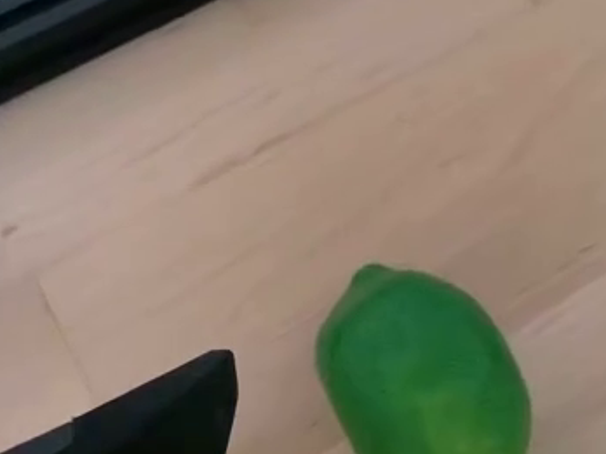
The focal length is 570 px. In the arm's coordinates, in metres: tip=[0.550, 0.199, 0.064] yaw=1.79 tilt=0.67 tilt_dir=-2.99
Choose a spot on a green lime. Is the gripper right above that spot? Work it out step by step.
Green lime: pixel (424, 395)
Spot straight below the gripper: (429, 387)
Gap right in the image ≈ -0.001 m
Gap up in the image ≈ -0.002 m
Image right, in the arm's axes = (cos(yaw), sin(yaw)) = (cos(1.79), sin(1.79)) = (-0.217, 0.976)
Image up, in the arm's axes = (-sin(yaw), cos(yaw)) = (-0.976, -0.217)
Move = gap right * image right + gap up * image up = -0.001 * (-0.217, 0.976) + (-0.002) * (-0.976, -0.217) = (0.002, -0.001) m
New position = tip + move = (0.550, 0.199) + (0.002, -0.001) = (0.552, 0.198) m
Length of the move = sqrt(0.002^2 + (-0.001)^2) = 0.002 m
Lined up (within 0.02 m)? 0.002 < 0.02, so yes
